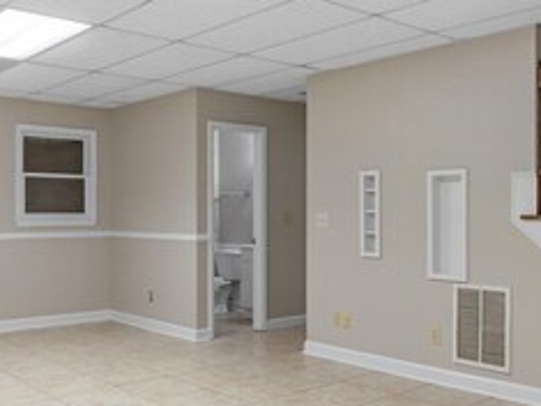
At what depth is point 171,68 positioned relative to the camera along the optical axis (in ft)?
18.4

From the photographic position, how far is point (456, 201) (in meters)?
5.09

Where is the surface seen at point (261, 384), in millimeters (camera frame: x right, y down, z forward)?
(-92, 1386, 4990)

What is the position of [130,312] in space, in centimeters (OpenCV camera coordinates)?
(-166, 128, 747)

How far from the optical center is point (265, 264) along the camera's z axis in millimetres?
7238

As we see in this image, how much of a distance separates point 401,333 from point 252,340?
1865 millimetres

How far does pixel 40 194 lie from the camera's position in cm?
728

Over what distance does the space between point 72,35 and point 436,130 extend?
2.80 meters

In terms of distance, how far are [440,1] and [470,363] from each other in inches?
101

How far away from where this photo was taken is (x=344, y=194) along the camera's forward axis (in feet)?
18.9

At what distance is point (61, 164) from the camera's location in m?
7.44

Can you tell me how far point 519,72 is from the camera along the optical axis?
15.3 feet

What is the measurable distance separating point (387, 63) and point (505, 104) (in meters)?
1.08

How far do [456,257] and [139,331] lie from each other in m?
3.62

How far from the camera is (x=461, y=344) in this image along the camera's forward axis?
4.97m

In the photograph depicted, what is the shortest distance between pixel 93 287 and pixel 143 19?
4.24 metres

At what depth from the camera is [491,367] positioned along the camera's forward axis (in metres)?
4.78

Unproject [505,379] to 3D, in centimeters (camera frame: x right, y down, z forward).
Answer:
(162, 124, 474)
